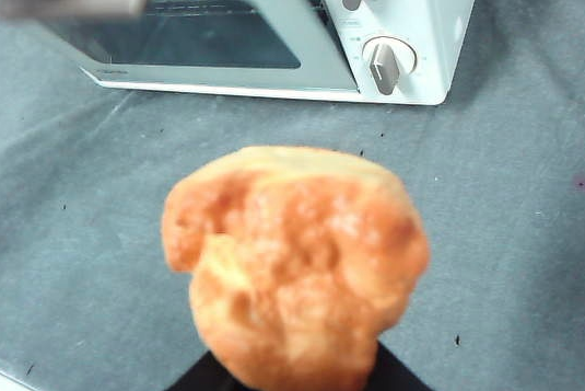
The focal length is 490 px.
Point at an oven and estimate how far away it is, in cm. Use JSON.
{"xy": [418, 13], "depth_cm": 29.1}
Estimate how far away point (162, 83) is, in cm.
49.1
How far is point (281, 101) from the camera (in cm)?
45.6
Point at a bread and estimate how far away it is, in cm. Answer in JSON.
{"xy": [293, 268], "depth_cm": 7.9}
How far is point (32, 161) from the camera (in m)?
0.55
